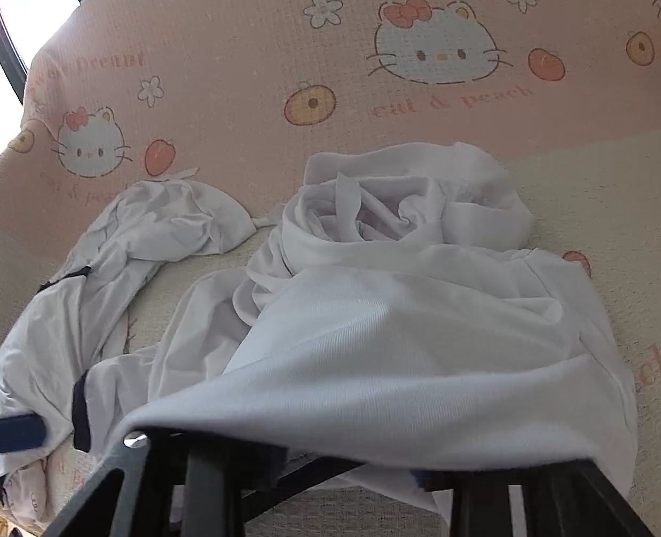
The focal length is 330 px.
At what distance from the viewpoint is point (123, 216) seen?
35.0 centimetres

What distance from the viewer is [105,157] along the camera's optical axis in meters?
0.47

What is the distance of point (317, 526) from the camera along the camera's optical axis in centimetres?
13.1

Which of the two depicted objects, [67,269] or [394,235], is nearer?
[394,235]

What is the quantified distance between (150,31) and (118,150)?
0.702ft

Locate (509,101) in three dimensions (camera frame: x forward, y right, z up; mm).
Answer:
(321, 214, 204)

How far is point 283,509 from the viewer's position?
0.14 meters

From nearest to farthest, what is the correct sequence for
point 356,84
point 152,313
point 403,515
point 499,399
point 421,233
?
point 499,399
point 403,515
point 421,233
point 152,313
point 356,84

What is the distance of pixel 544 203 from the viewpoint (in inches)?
8.54

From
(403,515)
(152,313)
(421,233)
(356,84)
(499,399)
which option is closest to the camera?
(499,399)

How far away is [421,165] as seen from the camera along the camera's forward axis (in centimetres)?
23.3

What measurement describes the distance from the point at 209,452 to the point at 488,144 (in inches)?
12.99

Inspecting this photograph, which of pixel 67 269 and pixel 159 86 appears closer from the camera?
pixel 67 269

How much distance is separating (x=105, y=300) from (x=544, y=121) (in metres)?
0.49

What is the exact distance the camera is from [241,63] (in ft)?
1.28

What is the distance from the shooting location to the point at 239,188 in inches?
13.93

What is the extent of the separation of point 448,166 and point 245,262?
0.591 ft

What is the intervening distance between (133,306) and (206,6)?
432 millimetres

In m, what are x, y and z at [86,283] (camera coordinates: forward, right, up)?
(0.264, -0.245, -0.014)

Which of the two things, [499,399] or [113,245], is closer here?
[499,399]

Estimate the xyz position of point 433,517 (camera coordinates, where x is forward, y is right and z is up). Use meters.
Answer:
(0.119, 0.047, -0.119)

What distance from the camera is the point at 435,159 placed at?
227 mm

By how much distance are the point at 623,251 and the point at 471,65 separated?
1.044ft
